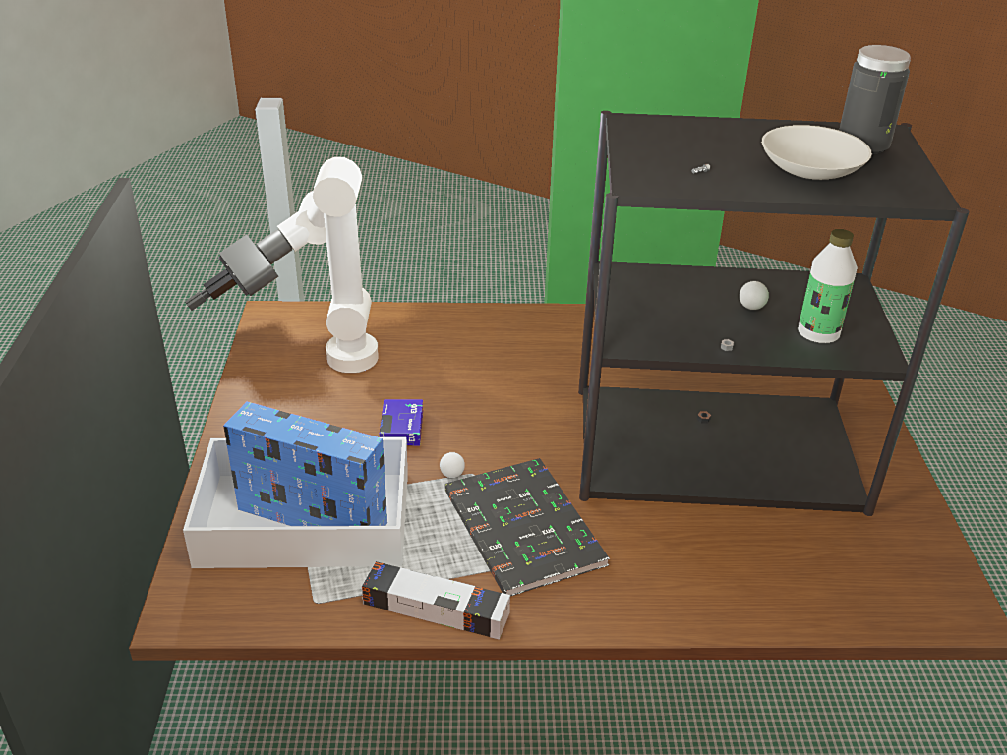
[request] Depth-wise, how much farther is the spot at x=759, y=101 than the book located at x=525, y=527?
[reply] Around 1.90 metres
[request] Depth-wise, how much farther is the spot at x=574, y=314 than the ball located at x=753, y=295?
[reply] Around 0.50 metres
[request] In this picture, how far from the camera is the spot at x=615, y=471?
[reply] Around 1.66 metres
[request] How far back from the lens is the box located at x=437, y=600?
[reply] Around 1.40 metres
